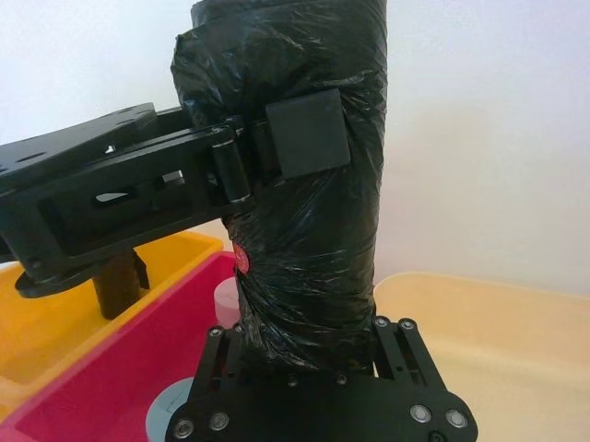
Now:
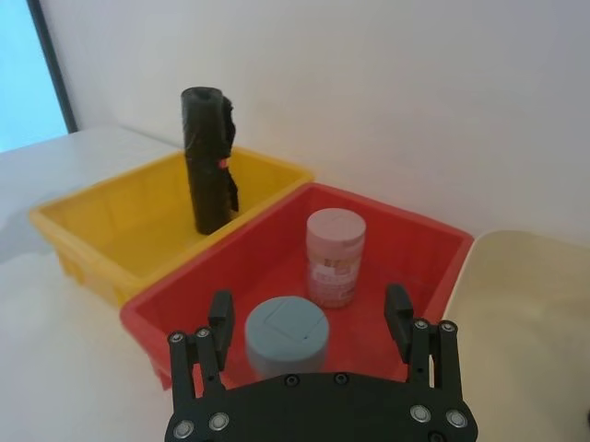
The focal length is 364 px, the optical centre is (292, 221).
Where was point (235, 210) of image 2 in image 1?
[145, 288]
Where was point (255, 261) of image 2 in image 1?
[167, 340]
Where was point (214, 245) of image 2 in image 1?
[116, 331]
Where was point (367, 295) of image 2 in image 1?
hidden
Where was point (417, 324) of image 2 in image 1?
on the gripper
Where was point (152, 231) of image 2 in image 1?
[50, 324]
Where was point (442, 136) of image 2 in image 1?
hidden
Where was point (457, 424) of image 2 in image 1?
on the gripper
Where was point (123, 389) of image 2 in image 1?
out of view
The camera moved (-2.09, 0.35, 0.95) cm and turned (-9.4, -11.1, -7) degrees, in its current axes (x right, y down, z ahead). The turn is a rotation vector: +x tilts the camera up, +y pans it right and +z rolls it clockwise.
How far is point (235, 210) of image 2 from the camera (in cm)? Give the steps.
Same point in image 1: (145, 288)
Lens distortion: small
Without the rotation = (145, 288) rotated by (9.4, 11.1, 7) degrees = (220, 213)
Disparity in x = 220 − 235 = -15 px
Pixels from centre = 220 − 292 = -72 px
Depth = (focal length × move right − pixels from centre × move ahead) ÷ disparity = (364 × (-2.09) − (-72) × 0.95) ÷ (-15) = (-760.76 − (-68.4)) ÷ (-15) = -692.36 ÷ (-15) = 46.2 cm
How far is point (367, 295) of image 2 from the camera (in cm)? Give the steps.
Same point in image 1: hidden, so can't triangulate
Estimated depth ≈ 35.0 cm
